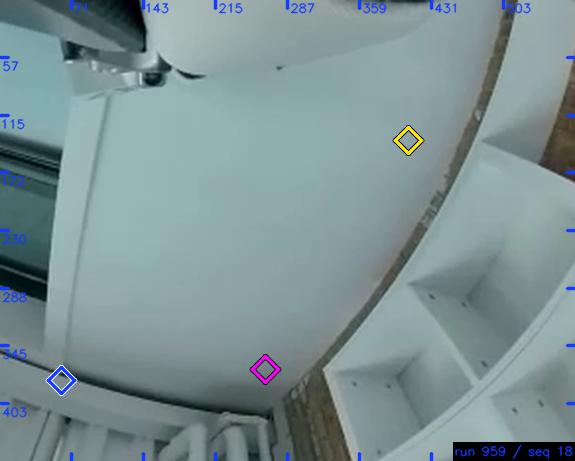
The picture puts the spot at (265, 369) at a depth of 130.0 cm.
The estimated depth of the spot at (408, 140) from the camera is 90.9 cm.
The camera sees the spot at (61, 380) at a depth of 100.8 cm.
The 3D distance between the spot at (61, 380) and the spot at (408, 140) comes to 162.3 cm.
